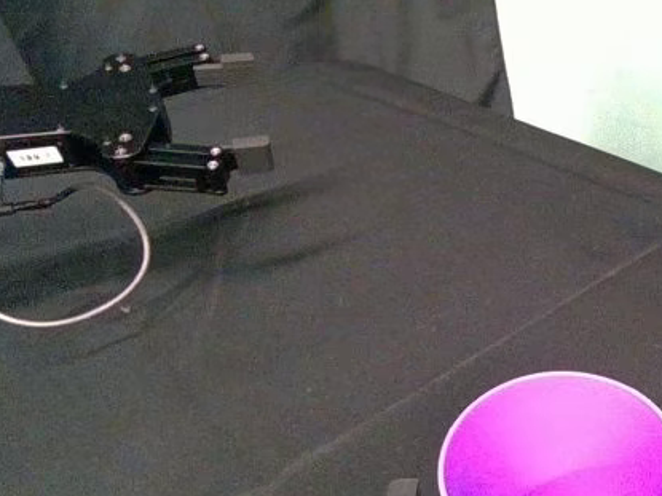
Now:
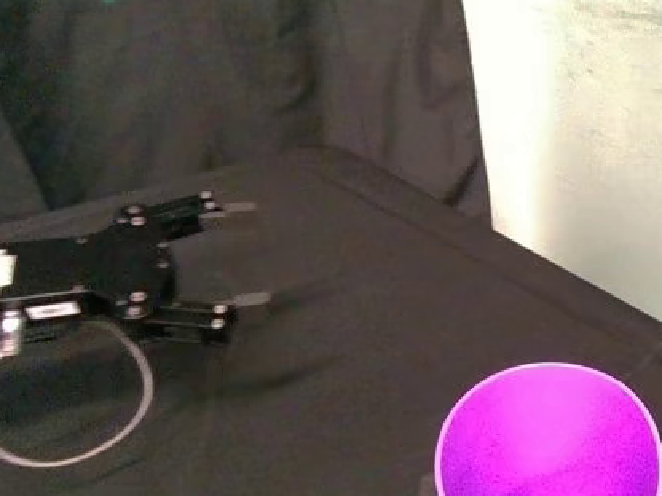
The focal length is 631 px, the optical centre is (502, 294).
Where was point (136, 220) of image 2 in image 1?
[124, 68]
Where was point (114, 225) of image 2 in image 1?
[100, 71]
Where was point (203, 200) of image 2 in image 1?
[196, 52]
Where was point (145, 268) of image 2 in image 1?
[133, 112]
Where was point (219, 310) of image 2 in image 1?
[214, 152]
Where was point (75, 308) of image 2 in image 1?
[60, 155]
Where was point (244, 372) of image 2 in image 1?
[254, 252]
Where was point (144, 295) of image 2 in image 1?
[131, 137]
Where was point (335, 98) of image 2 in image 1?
[347, 8]
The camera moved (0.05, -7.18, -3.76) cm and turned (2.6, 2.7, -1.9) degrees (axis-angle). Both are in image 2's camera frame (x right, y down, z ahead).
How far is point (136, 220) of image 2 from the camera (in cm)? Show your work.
Same point in image 1: (124, 68)
Lens distortion: small
With the camera's turn undone = (124, 68) rotated by (-2.6, -2.7, 1.9) degrees = (96, 81)
Parallax in y = 81 - 220 = -139 px
Pixels from centre = 81 - 294 = -213 px
Depth = (focal length · move down - pixels from centre · move ahead) / parallax = (631 · (-7.18) - (-213) · (-3.76)) / (-139) = (-4530.58 - 800.88) / (-139) = -5331.46 / (-139) = 38.4 cm
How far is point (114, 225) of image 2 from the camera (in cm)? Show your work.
Same point in image 1: (100, 71)
Lens distortion: small
With the camera's turn undone = (100, 71) rotated by (-2.6, -2.7, 1.9) degrees = (71, 82)
Parallax in y = 82 - 225 = -143 px
Pixels from centre = 82 - 294 = -212 px
Depth = (focal length · move down - pixels from centre · move ahead) / parallax = (631 · (-7.18) - (-212) · (-3.76)) / (-143) = (-4530.58 - 797.12) / (-143) = -5327.7 / (-143) = 37.3 cm
